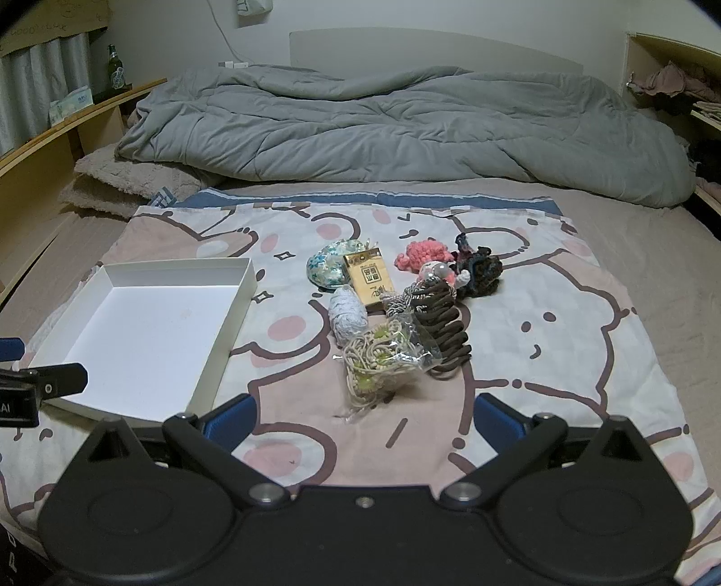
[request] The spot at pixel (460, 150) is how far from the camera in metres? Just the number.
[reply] 0.742
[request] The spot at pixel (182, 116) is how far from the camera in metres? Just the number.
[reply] 0.663
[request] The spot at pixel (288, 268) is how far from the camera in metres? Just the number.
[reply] 0.509
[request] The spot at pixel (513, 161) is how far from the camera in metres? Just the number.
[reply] 0.741
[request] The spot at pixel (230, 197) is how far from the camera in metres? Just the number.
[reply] 0.682
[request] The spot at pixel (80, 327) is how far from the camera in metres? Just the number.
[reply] 0.409
